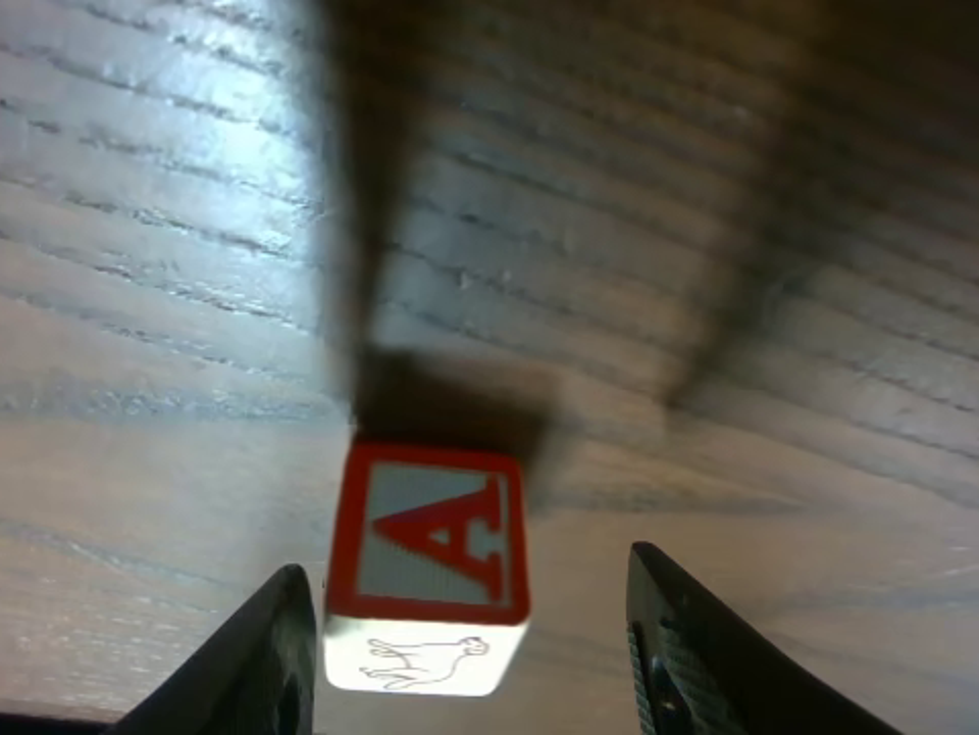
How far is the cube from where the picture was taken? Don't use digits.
Nine centimetres.
